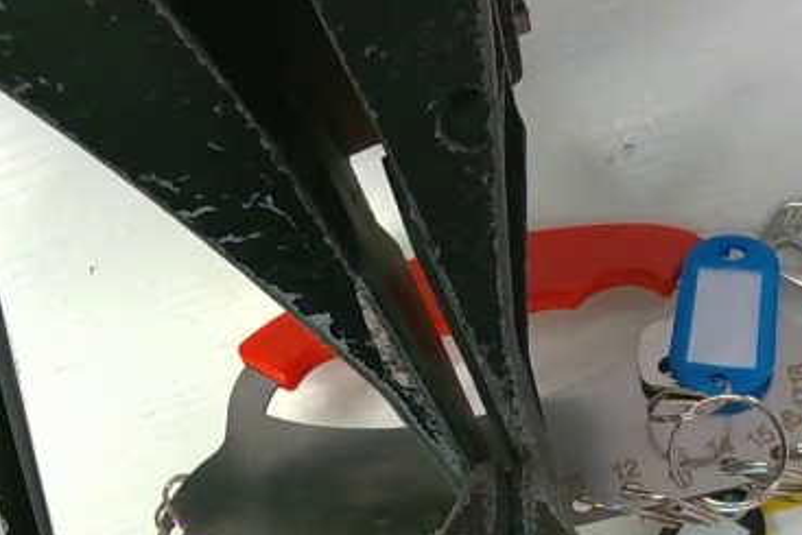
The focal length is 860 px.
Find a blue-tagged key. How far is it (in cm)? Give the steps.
Pixel: (728, 291)
Edges: (677, 310), (777, 318)
Span in pixels = sqrt((777 - 677)^2 + (318 - 310)^2) = 100 px
Real span: about 2.1 cm
Depth = focal length * real span / span in pixels = 860 * 2.1 / 100 = 18.1 cm
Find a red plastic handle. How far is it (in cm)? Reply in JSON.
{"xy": [573, 260], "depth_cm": 20.7}
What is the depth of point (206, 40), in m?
0.09
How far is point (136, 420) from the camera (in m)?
0.24
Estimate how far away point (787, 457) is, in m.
0.17
